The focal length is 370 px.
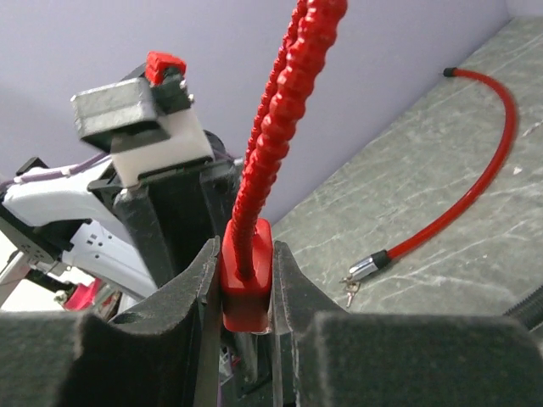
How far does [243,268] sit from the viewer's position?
0.110 meters

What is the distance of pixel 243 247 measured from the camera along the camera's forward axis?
10.9 centimetres

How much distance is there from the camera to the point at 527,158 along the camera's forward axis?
494mm

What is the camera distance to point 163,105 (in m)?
0.201

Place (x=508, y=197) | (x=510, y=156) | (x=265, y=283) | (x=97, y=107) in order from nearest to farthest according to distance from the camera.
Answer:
(x=265, y=283) → (x=97, y=107) → (x=508, y=197) → (x=510, y=156)

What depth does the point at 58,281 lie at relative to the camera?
1.377 meters

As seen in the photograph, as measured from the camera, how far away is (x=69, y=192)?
0.387 m

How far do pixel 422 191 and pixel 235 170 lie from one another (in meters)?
0.455

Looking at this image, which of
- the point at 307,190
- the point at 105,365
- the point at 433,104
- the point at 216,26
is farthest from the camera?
the point at 307,190

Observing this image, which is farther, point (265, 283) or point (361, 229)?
point (361, 229)

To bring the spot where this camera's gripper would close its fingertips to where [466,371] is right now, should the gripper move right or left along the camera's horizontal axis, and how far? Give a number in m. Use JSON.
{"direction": "right", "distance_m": 0.025}

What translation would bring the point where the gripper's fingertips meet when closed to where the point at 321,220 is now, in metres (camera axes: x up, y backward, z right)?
(-0.015, -0.587, 0.109)

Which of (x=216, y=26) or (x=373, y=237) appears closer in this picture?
(x=373, y=237)

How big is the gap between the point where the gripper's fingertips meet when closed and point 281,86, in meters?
0.087

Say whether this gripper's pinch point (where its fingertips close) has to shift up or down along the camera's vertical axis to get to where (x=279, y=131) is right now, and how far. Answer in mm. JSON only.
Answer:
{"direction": "up", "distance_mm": 33}

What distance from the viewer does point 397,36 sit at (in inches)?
28.77

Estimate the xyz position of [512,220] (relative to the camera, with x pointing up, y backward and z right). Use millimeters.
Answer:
(-21, -452, 295)

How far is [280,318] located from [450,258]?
0.505 meters

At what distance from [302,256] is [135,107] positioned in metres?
0.554

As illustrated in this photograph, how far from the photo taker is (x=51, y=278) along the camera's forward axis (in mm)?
1349

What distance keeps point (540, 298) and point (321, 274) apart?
327 millimetres

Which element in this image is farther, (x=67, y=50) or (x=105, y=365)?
(x=67, y=50)

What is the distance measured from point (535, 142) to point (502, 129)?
64 mm

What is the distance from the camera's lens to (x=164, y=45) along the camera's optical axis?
683mm

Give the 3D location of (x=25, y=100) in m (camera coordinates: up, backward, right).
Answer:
(0.206, -0.717, -0.490)

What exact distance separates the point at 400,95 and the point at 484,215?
15.36 inches

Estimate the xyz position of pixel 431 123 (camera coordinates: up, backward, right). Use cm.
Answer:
(15.0, -68.9, 29.8)
